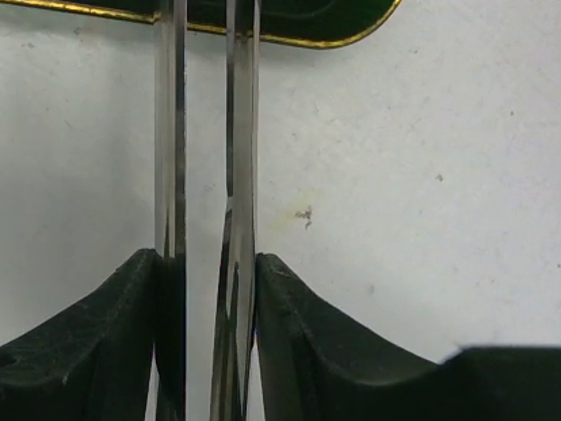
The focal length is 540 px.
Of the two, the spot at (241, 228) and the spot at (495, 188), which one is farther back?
spot at (495, 188)
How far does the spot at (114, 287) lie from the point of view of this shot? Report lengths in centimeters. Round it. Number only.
11
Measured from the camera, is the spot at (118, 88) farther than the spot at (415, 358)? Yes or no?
yes
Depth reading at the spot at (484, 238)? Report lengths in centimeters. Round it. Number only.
24
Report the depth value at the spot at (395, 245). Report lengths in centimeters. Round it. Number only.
22
